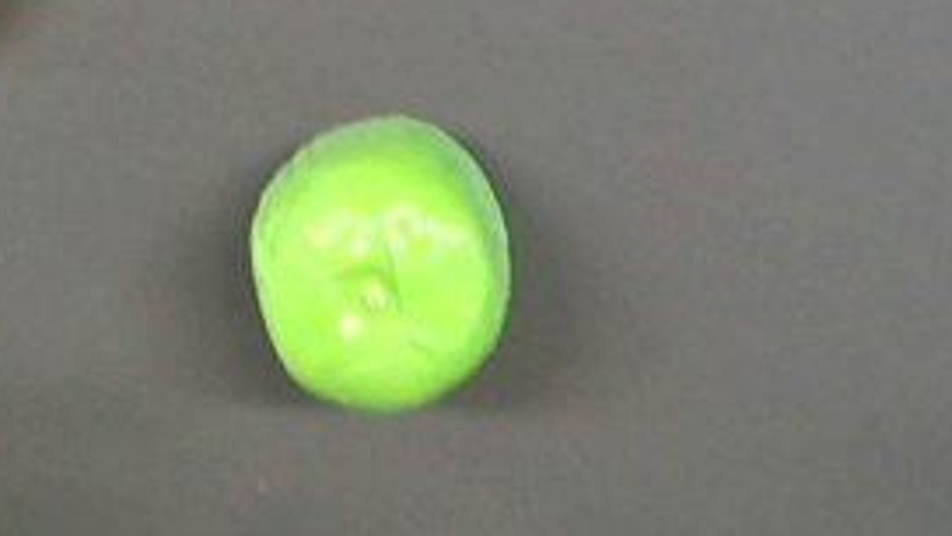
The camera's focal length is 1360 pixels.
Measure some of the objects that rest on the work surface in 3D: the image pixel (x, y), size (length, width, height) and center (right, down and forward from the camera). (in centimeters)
green ball: [383, 268]; [7.1, 6.3, 6.8]; [-2.4, -0.5, 36.9] cm

